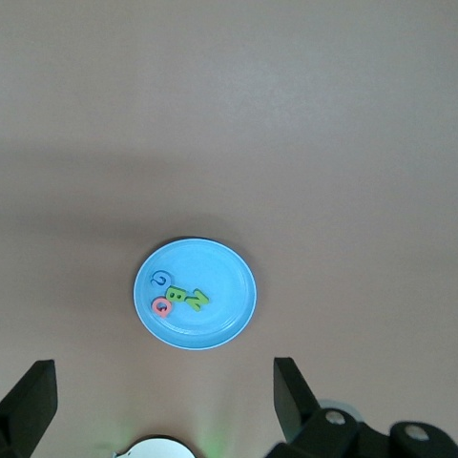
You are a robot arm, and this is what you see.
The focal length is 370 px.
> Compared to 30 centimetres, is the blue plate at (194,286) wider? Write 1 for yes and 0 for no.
0
